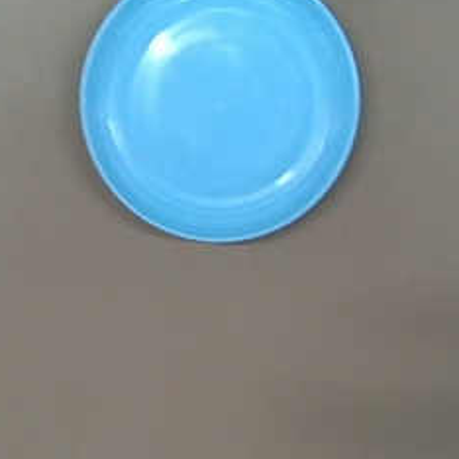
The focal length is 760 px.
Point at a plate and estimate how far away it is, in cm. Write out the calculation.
Position in the image: (222, 75)
Endpoints: (81, 115), (358, 84)
Span in pixels = sqrt((358 - 81)^2 + (115 - 84)^2) = 279 px
Physical span: about 20.2 cm
Distance = focal length * physical span / span in pixels = 760 * 20.2 / 279 = 55.0 cm
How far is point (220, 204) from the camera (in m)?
0.573
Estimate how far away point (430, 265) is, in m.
0.587
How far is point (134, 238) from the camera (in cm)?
59.5
